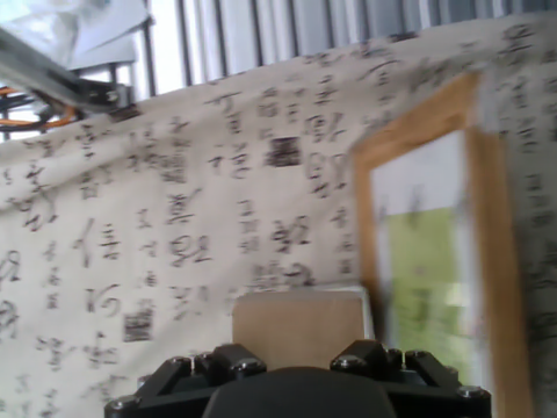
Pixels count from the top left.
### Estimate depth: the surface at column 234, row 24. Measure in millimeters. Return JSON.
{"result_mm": 571}

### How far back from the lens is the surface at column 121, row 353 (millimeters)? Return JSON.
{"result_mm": 544}

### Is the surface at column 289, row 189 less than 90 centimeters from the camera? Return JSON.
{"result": true}

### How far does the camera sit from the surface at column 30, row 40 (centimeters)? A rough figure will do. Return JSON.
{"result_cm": 57}

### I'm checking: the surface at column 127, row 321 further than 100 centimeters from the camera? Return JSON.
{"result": false}

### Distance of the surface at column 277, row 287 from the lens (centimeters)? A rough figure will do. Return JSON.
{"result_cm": 55}

